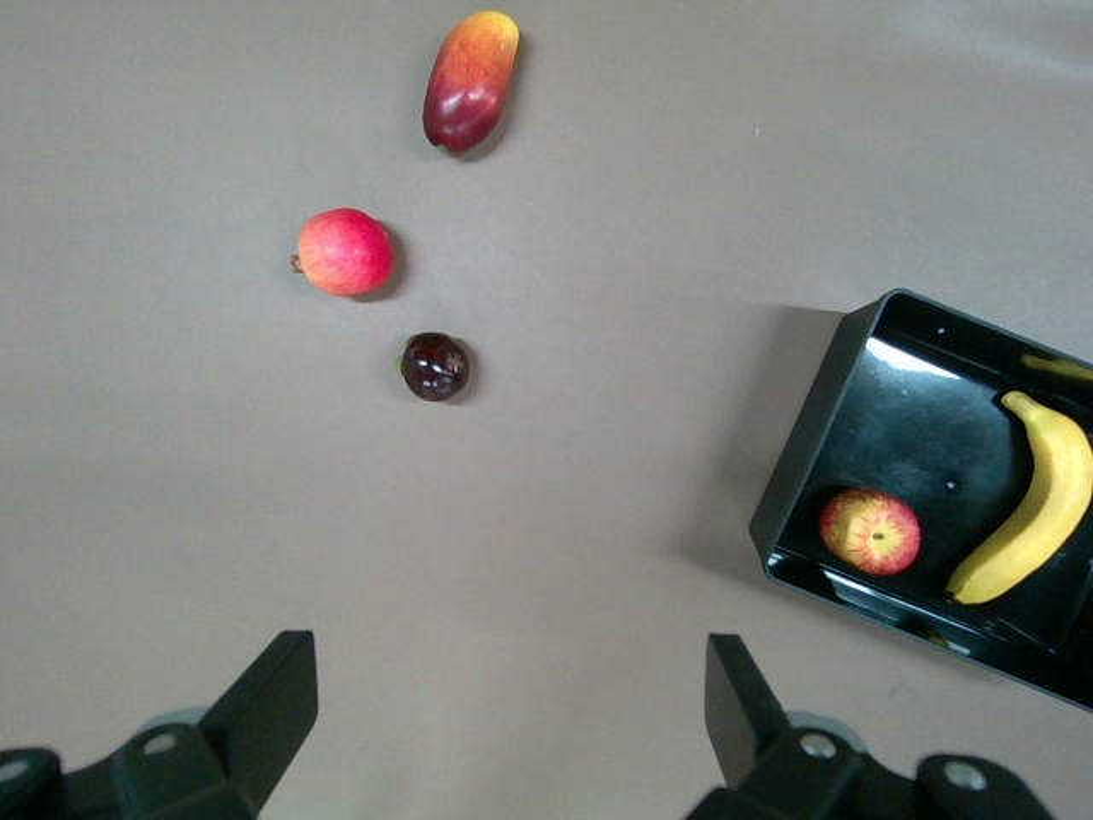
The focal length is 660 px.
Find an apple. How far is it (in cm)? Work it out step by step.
Pixel: (866, 525)
Edges: (850, 564), (892, 495)
Apparent size = √((892 − 850)² + (564 − 495)²) = 81 px
Actual size ≈ 6.6 cm
Distance = focal length × actual size / apparent size = 660 × 6.6 / 81 = 53.8 cm
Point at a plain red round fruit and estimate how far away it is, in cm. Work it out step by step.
Pixel: (344, 248)
Edges: (298, 251), (391, 251)
Apparent size = 391 − 298 = 93 px
Actual size ≈ 7.8 cm
Distance = focal length × actual size / apparent size = 660 × 7.8 / 93 = 55.4 cm
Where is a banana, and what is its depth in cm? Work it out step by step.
Pixel: (1018, 547)
Edges: (1004, 591), (1057, 413)
Apparent size = √((1057 − 1004)² + (591 − 413)²) = 186 px
Actual size ≈ 15.8 cm
Distance = focal length × actual size / apparent size = 660 × 15.8 / 186 = 56.1 cm
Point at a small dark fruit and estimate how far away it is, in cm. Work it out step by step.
Pixel: (434, 366)
Edges: (409, 340), (458, 390)
Apparent size = √((458 − 409)² + (390 − 340)²) = 70 px
Actual size ≈ 6.1 cm
Distance = focal length × actual size / apparent size = 660 × 6.1 / 70 = 57.5 cm
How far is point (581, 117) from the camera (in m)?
0.59
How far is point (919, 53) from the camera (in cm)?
56.5
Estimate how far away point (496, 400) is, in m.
0.62
